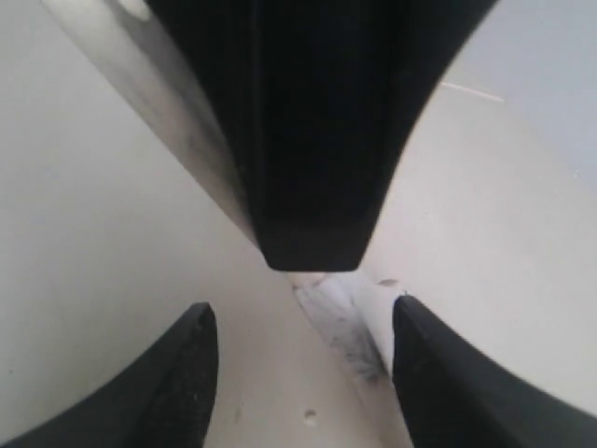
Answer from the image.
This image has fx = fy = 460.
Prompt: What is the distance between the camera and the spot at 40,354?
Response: 17.1 centimetres

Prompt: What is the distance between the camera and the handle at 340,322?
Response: 22.9 centimetres

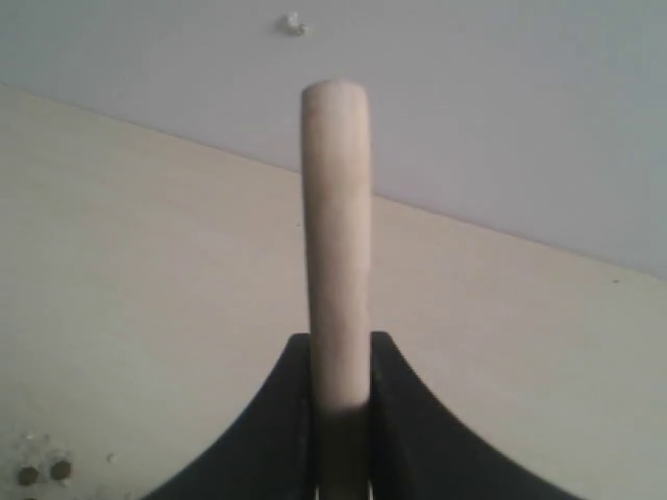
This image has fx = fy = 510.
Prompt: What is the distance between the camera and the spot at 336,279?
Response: 8.0 centimetres

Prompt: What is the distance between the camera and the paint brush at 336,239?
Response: 7.8 centimetres

